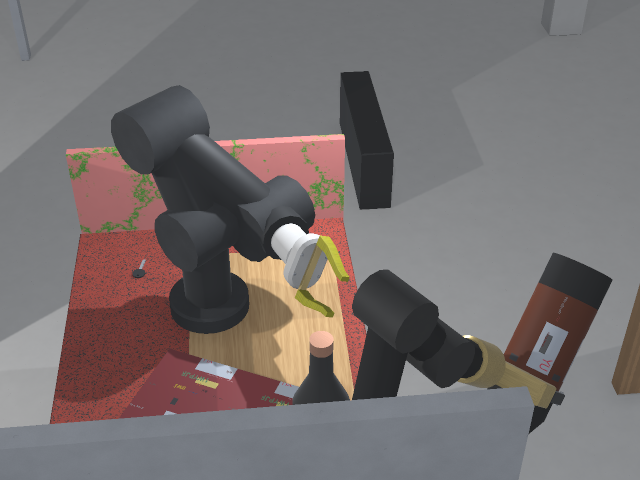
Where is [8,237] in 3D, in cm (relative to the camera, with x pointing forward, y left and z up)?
(316.0, 107.2, 0.9)

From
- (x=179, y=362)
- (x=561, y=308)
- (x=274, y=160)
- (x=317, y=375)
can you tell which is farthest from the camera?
(x=274, y=160)

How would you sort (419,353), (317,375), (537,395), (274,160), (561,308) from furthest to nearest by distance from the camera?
(274,160), (317,375), (561,308), (537,395), (419,353)

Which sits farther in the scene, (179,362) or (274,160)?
(274,160)

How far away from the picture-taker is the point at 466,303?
2898 mm

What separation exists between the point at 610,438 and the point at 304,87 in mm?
2103

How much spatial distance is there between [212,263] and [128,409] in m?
0.271

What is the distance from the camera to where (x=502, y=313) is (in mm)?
2862

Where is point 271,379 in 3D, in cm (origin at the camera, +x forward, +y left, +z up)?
(145.6, 7.7, -22.1)

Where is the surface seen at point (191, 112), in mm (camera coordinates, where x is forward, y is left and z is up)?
(1434, 201, 199)

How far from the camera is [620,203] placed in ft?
10.882

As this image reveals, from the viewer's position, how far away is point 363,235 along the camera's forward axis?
3.170 m

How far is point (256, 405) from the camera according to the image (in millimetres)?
1414

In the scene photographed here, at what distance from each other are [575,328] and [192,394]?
2.074ft

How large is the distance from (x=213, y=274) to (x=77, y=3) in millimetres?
3536

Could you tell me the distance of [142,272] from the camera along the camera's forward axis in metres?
1.695

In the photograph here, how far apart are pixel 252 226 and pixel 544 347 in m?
0.570

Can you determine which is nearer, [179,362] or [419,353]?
[419,353]

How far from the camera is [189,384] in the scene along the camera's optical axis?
1448 millimetres

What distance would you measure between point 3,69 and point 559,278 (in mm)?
3574

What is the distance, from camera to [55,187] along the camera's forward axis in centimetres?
339.4

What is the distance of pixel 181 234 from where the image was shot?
1451mm

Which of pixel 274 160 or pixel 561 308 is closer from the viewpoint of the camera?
pixel 561 308
